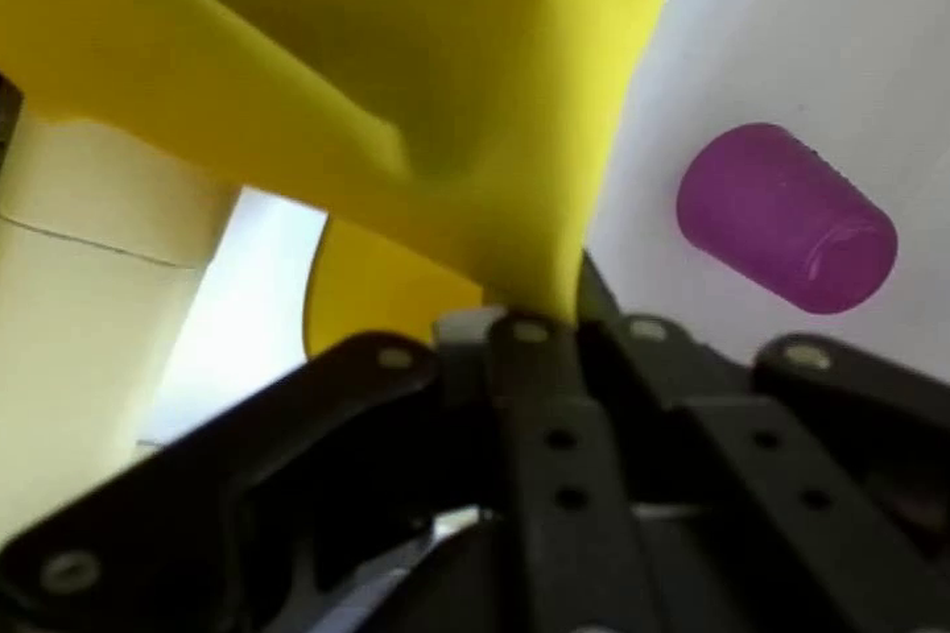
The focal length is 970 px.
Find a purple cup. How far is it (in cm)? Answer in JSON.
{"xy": [775, 212], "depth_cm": 45.0}
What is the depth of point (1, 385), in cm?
24.3
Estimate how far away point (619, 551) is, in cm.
8.0
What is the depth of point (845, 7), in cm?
47.9
